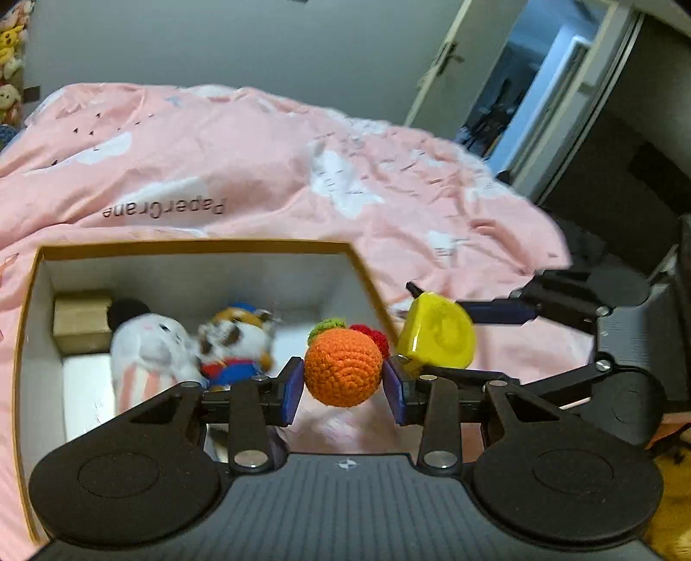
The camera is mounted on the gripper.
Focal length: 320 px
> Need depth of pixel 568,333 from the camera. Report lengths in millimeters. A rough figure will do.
357
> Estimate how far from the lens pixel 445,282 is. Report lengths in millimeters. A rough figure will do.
498
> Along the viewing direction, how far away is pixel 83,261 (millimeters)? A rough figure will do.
193
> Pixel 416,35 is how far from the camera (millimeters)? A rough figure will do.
1450
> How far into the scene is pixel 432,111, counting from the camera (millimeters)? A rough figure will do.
1844
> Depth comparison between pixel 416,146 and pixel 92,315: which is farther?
pixel 416,146
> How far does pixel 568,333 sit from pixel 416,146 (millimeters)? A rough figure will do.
858
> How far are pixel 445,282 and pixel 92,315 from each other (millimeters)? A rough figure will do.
468
